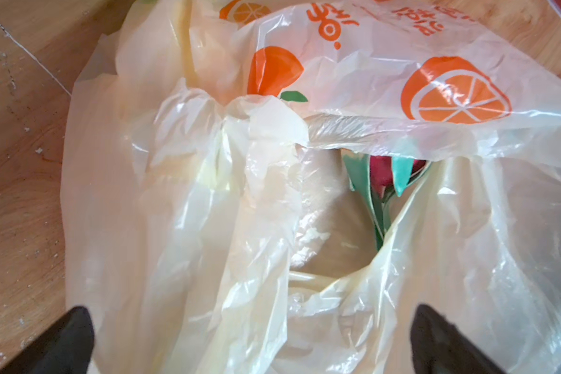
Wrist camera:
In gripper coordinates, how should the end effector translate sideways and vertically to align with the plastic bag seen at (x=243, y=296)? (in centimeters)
It's 0.1 cm left and 3.2 cm down in the gripper's frame.
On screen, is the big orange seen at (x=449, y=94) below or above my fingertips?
The big orange seen at (x=449, y=94) appears above the fingertips in the camera image.
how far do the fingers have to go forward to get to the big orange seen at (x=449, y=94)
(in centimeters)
Roughly 10.9 cm.
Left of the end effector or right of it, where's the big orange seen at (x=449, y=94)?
Right, I think.
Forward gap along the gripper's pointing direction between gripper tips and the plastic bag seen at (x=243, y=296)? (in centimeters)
Roughly 3.5 cm ahead of the tips.
